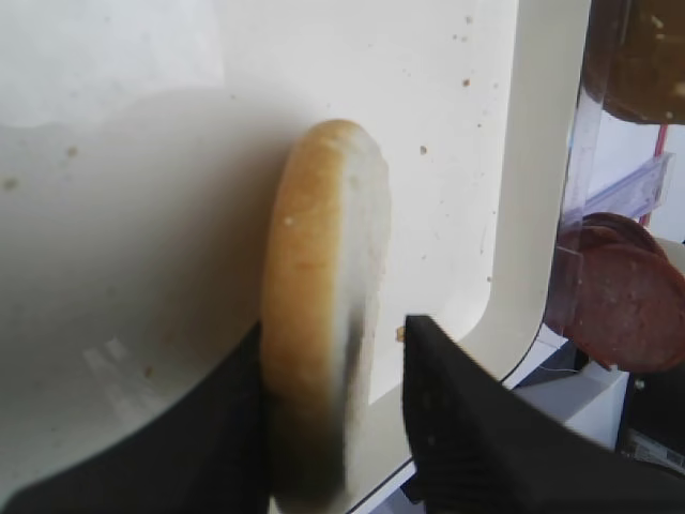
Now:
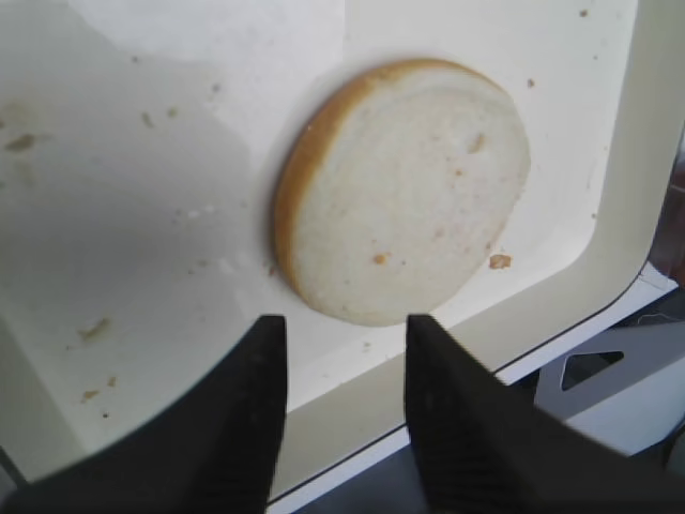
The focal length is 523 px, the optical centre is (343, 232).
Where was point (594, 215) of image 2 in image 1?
[489, 279]
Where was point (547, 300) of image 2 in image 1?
hidden
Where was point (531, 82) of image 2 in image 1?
[424, 149]
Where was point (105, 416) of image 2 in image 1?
out of view
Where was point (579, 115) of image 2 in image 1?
[468, 181]
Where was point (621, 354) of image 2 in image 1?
hidden
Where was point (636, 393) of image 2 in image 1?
hidden
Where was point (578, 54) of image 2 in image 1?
[463, 121]
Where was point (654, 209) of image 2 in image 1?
[544, 270]
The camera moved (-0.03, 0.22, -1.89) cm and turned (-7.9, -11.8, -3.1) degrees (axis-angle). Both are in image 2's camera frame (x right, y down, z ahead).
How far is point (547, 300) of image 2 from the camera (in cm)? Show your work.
Match in image 1: hidden, so can't triangulate
Depth ≈ 24.6 cm
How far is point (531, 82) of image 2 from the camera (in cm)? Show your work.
Match in image 1: (424, 149)
Lens distortion: small
With the camera's turn undone = (424, 149) rotated by (7.9, 11.8, 3.1) degrees = (551, 74)
Shift in x = 551 - 531 = 20 px
Pixels from centre = 551 - 343 = 208 px
Depth = (focal length * move right - pixels from centre * move ahead) / shift = (523 * (-0.03) - 208 * (-1.89)) / 20 = (-15.69 - (-393.12)) / 20 = 377.43 / 20 = 18.9 cm
